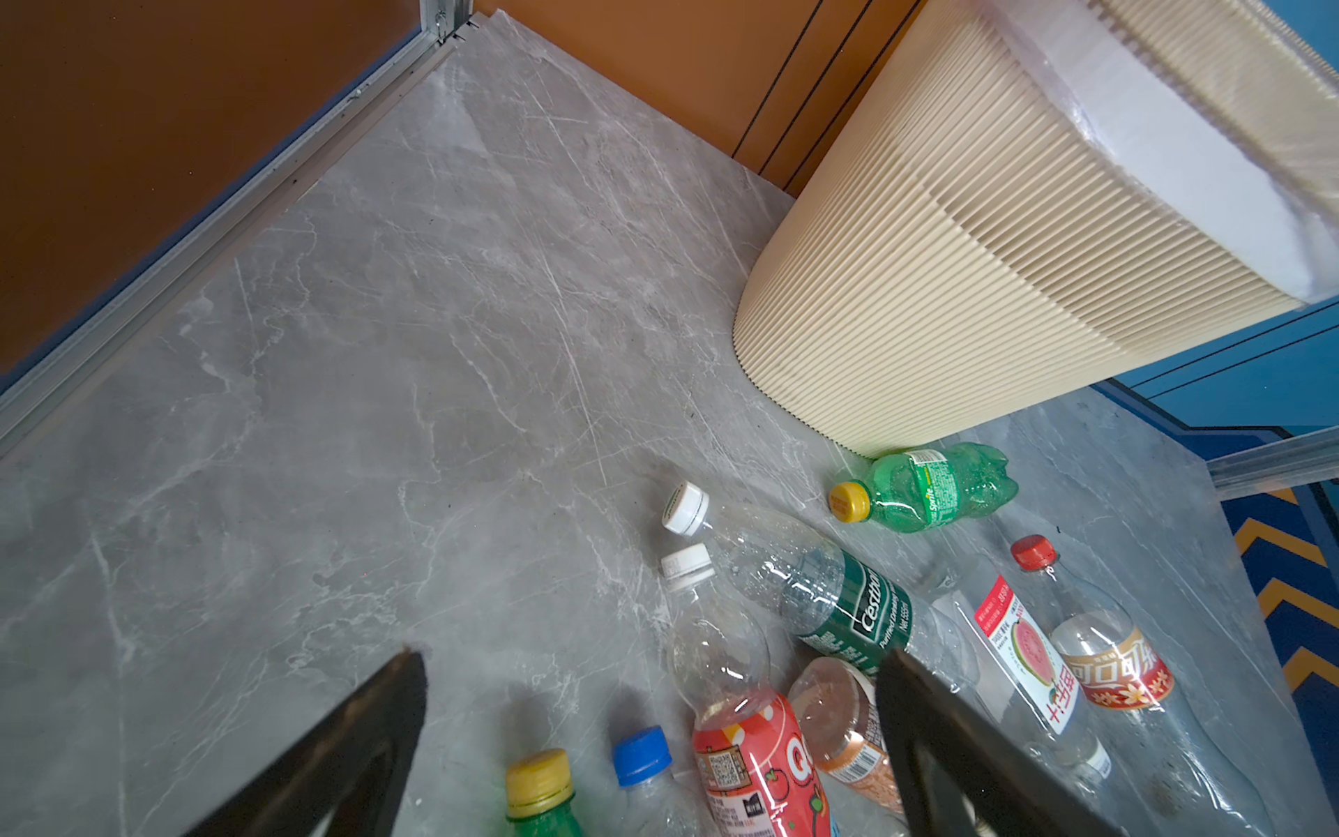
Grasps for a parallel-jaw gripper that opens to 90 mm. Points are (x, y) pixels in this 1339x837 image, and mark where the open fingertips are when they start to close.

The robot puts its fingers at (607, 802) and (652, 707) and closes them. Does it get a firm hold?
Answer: Yes

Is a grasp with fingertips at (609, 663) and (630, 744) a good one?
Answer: No

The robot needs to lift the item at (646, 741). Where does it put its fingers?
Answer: [[620, 709], [644, 797]]

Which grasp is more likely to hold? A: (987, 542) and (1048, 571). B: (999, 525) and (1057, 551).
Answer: A

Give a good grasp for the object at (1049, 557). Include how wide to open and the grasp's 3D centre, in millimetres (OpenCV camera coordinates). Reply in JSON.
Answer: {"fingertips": [[999, 534], [1042, 583]], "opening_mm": 56, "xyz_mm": [344, 129, 439]}

